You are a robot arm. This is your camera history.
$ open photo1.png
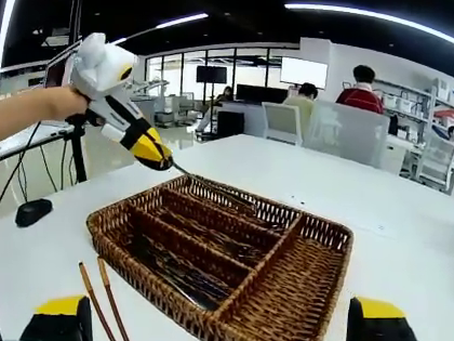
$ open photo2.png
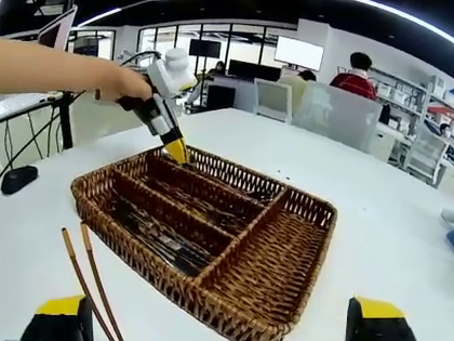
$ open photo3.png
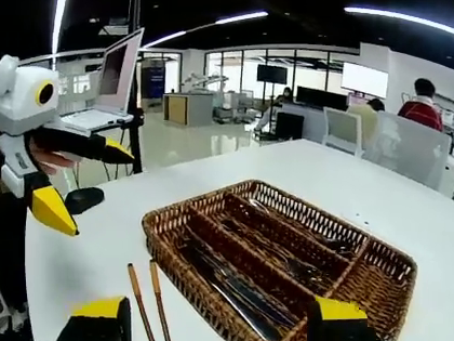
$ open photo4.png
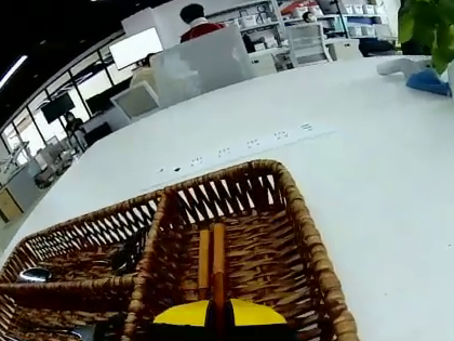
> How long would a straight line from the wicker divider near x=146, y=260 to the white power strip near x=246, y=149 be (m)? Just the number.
0.225
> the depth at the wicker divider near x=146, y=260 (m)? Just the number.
0.121
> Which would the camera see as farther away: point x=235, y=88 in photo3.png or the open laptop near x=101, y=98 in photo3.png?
point x=235, y=88 in photo3.png
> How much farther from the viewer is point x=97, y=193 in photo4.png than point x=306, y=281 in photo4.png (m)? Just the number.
0.242
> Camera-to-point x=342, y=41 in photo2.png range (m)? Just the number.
3.885
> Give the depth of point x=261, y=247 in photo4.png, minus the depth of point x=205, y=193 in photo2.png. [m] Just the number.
-0.208
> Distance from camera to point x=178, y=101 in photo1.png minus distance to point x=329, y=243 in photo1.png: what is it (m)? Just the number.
4.804
